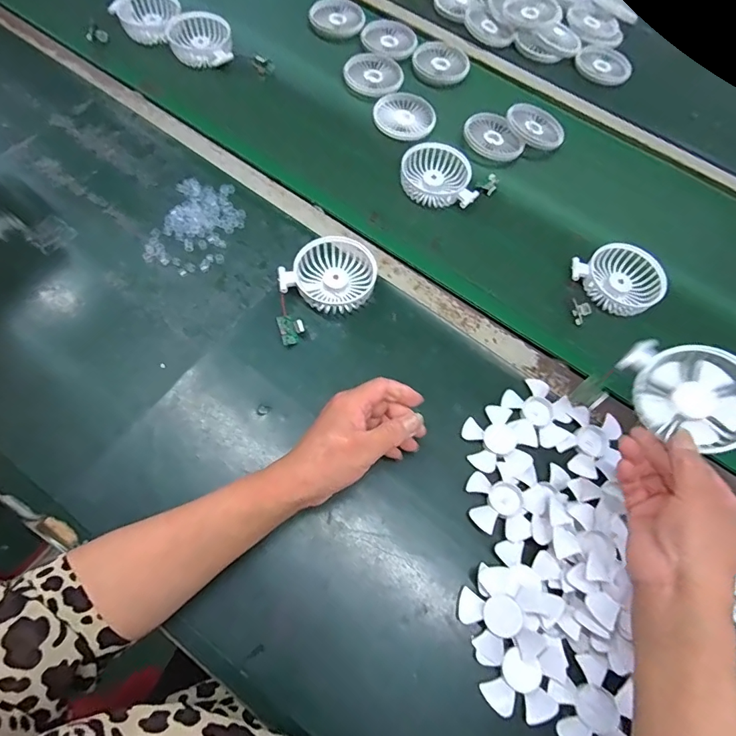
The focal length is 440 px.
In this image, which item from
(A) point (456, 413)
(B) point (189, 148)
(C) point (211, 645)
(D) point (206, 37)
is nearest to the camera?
(C) point (211, 645)

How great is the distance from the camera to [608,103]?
69.6 cm

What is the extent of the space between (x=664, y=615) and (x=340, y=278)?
407 mm

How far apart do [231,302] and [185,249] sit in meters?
0.090

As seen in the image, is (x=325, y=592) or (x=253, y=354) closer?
(x=325, y=592)

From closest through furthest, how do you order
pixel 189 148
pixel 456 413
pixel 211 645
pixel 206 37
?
1. pixel 211 645
2. pixel 456 413
3. pixel 189 148
4. pixel 206 37

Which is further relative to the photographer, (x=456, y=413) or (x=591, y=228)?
(x=591, y=228)

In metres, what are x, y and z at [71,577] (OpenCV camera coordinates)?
(-0.218, 0.154, 0.324)

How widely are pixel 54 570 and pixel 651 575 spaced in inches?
16.96

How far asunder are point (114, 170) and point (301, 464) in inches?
18.46

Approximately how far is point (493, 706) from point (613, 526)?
181mm

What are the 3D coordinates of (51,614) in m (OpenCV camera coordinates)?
(-0.219, 0.170, 0.305)

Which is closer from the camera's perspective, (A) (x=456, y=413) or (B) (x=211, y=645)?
(B) (x=211, y=645)

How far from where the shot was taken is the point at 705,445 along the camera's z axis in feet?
1.198

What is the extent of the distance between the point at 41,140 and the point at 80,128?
1.93 inches

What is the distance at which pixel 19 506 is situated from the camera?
398mm

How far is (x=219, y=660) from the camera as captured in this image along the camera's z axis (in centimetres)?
36.2

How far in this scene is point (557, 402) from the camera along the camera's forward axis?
0.466 m

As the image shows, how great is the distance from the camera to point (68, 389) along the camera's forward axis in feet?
1.463

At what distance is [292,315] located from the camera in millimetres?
482

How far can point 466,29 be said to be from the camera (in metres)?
0.719

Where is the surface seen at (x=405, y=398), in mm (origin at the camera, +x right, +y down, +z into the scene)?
(35, 28, 408)

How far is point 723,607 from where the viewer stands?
0.914ft
